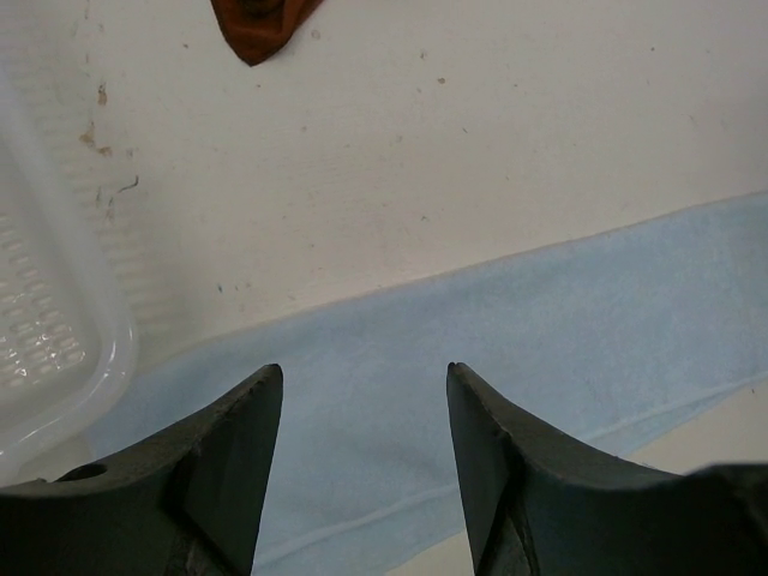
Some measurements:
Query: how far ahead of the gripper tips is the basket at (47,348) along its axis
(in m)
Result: 0.079 m
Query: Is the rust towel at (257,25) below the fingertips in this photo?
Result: no
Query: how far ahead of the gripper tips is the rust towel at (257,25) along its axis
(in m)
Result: 0.297 m
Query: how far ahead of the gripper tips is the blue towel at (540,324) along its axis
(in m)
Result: 0.148 m
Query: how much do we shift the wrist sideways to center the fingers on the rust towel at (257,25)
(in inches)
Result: 3.5 in left
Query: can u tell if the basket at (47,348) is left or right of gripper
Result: left
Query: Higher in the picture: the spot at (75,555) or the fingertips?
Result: the fingertips
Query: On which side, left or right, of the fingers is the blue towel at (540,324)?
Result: right
